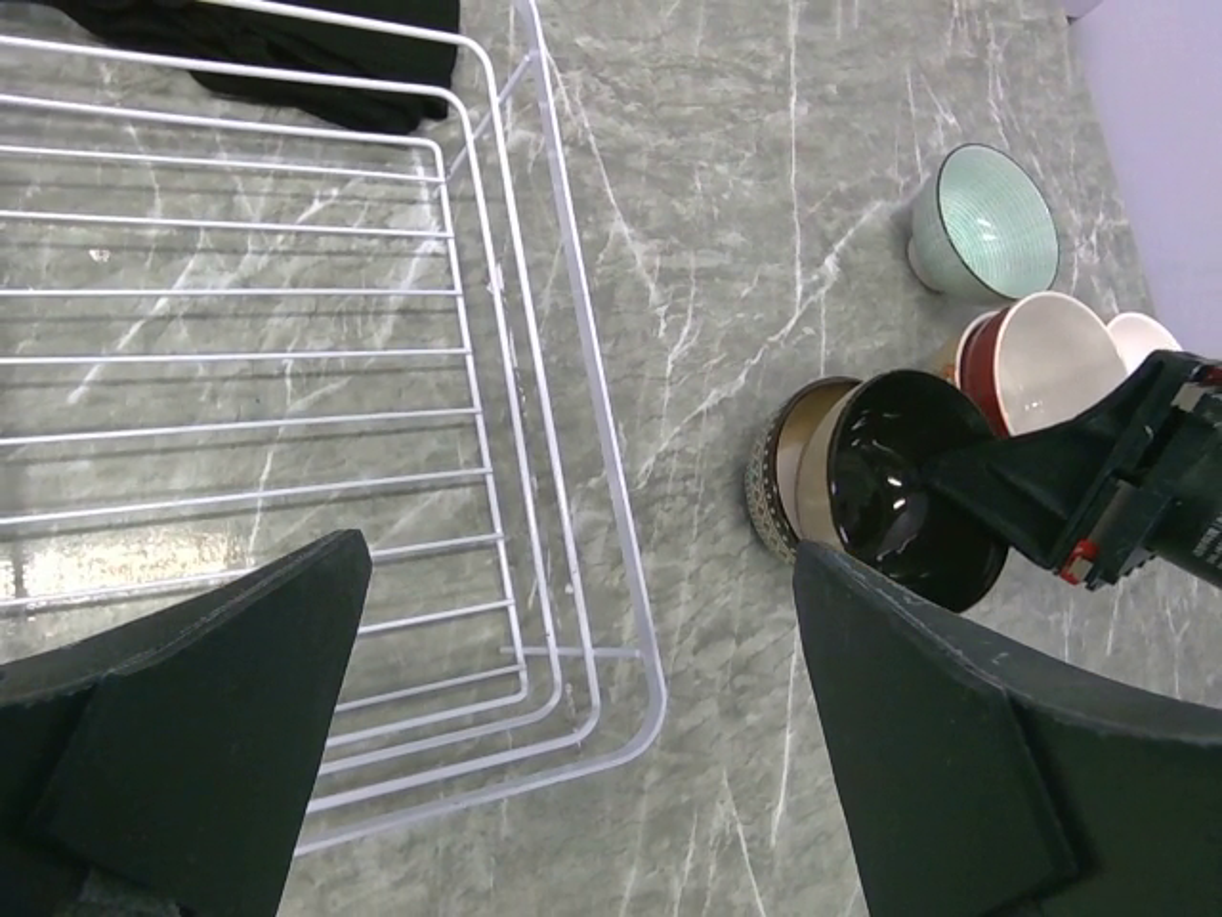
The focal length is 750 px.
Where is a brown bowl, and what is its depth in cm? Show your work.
Location: (770, 478)
Edge pixels: (760, 537), (817, 381)
Apparent span = sqrt((817 - 760)^2 + (537 - 381)^2) = 166 px
Actual span ≈ 8.7 cm
Depth = focal length * actual span / apparent span = 750 * 8.7 / 166 = 39.3 cm
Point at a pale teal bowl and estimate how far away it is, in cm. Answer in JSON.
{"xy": [986, 247], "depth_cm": 51.8}
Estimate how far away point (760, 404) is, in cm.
44.6
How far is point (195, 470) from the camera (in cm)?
31.5
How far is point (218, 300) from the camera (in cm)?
33.3
